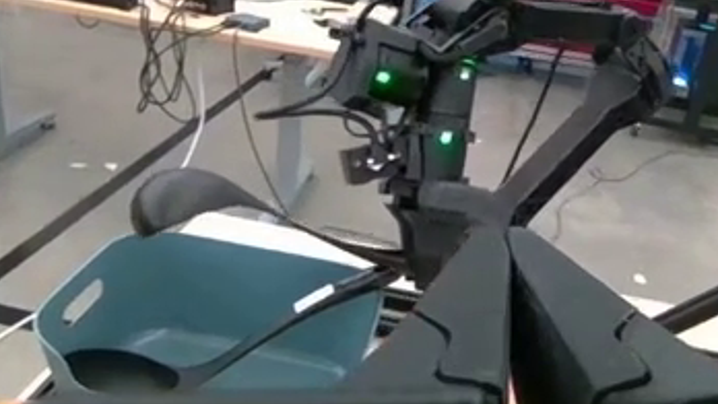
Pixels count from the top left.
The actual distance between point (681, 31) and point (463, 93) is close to 3.82 m.
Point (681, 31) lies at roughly 3.77 m from the camera.
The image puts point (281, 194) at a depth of 2.69 m.
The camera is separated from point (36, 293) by 2.19 m.
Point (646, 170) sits 3.44 m from the camera.
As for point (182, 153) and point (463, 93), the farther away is point (182, 153).
